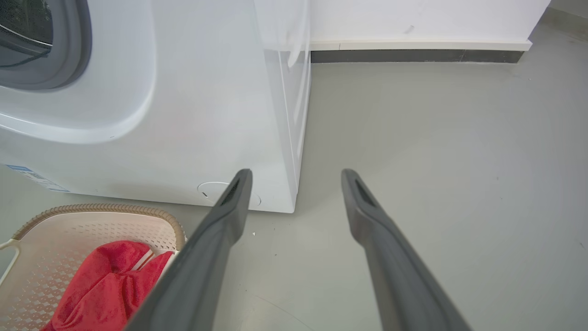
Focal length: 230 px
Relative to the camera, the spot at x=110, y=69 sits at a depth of 23 cm.
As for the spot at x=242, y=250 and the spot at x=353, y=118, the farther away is the spot at x=353, y=118.
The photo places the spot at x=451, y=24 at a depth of 64 cm.
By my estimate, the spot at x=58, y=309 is 32 cm from the camera.
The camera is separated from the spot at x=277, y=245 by 44 cm.
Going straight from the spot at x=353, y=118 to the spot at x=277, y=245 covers 39 cm.
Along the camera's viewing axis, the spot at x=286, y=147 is 31 cm out.
